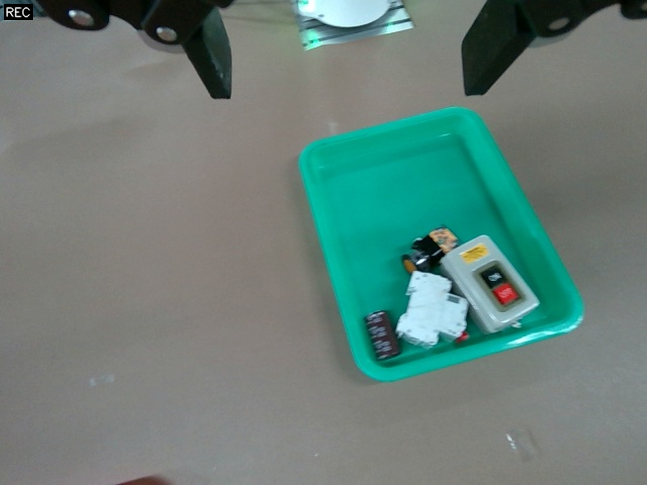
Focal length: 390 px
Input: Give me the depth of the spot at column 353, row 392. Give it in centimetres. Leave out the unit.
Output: 43.5
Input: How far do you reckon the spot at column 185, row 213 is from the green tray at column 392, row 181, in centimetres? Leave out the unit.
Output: 29.5
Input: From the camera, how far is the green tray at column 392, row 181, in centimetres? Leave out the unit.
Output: 54.7
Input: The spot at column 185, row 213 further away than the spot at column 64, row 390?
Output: yes
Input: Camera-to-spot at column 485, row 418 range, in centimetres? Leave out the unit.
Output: 41.3
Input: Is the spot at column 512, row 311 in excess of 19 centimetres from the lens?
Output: yes
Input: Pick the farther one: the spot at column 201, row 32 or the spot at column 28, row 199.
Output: spot at column 28, row 199
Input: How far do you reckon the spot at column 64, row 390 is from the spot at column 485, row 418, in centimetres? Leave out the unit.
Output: 48.2
